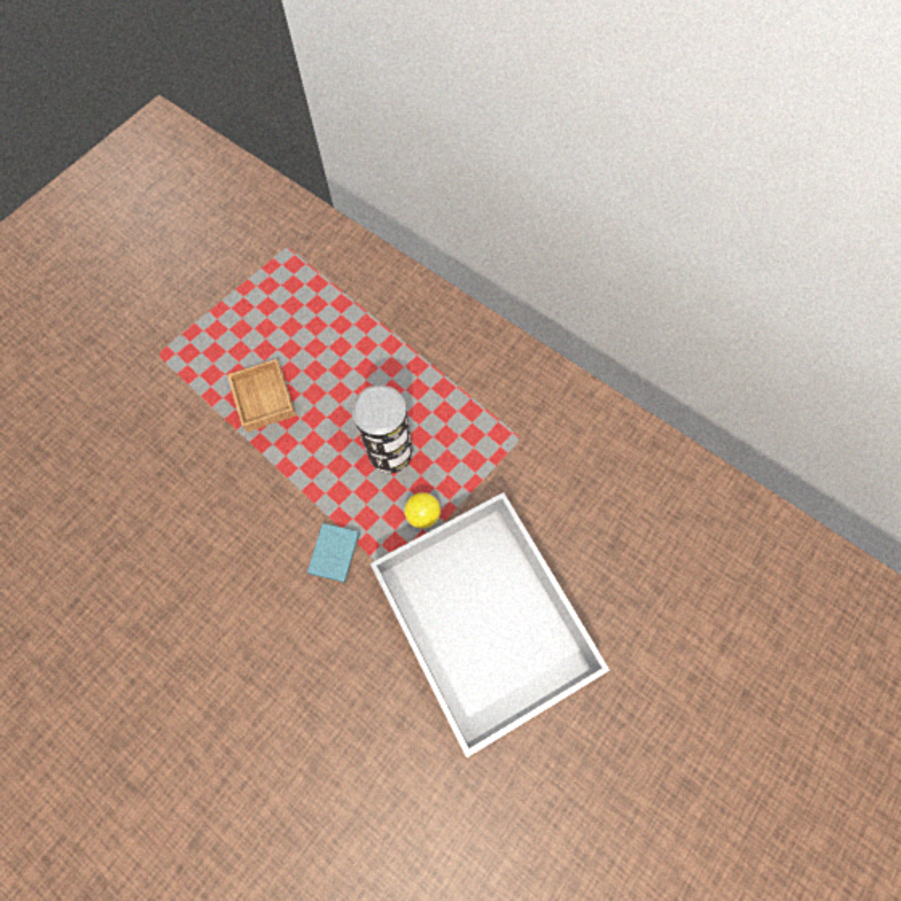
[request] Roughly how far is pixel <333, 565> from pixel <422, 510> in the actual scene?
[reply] ~11.4 centimetres
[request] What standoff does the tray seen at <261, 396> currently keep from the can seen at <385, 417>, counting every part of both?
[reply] ~9.9 centimetres
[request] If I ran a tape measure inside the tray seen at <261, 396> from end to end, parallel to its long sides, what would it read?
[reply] ~6.7 centimetres
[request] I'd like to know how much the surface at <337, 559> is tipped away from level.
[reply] ~0°
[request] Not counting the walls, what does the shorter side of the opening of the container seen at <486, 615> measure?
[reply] ~14.8 centimetres
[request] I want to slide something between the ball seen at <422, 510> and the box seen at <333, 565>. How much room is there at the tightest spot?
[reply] ~5.5 centimetres
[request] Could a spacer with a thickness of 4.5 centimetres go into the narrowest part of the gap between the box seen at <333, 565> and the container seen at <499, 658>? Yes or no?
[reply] no
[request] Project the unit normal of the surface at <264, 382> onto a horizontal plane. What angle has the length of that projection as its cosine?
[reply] ~88°
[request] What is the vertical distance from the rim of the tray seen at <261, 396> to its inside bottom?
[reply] ~1.6 centimetres
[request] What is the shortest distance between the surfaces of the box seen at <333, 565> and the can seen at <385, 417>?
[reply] ~7.5 centimetres
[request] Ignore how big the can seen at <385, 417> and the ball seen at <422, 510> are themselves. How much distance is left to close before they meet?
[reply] ~3.8 centimetres
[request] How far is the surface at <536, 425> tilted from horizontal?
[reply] ~0°
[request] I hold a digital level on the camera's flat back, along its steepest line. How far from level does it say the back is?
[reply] ~20°
